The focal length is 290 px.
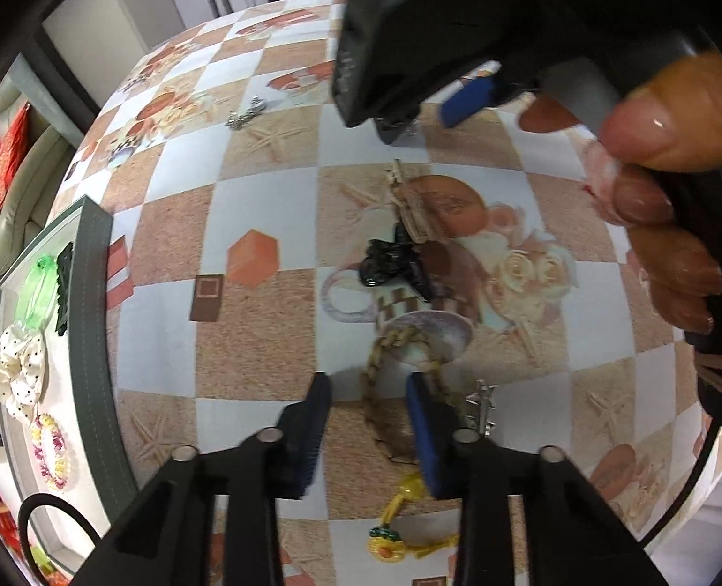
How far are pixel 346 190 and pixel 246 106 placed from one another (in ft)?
0.411

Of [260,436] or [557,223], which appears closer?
[260,436]

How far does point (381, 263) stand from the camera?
0.126 m

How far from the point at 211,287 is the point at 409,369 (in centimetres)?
10.9

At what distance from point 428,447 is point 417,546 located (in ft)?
0.298

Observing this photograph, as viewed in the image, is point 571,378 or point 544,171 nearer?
point 571,378

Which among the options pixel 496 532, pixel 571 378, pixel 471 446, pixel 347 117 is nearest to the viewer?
pixel 496 532

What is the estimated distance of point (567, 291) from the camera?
0.444 ft

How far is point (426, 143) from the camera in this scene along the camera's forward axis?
16.2 centimetres

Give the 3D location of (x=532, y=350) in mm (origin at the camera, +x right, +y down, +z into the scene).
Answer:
(88, 28, 127)

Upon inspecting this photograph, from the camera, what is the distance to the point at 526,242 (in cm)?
14.3

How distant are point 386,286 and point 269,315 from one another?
58mm

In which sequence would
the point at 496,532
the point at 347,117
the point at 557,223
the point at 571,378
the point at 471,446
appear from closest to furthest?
the point at 496,532 → the point at 471,446 → the point at 347,117 → the point at 571,378 → the point at 557,223

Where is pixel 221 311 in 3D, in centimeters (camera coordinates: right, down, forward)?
(-7.2, 0.9, 13.6)

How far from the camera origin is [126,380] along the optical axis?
127 mm

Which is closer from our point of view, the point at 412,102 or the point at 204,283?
the point at 412,102

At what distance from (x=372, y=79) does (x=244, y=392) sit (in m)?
0.141

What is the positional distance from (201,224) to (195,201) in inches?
0.81

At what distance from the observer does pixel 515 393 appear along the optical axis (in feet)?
0.399

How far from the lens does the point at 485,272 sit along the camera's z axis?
139 millimetres

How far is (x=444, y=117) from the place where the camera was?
0.160 metres

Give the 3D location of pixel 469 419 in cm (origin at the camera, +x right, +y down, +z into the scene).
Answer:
(5.0, 5.9, 11.8)

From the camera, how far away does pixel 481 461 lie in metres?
0.060
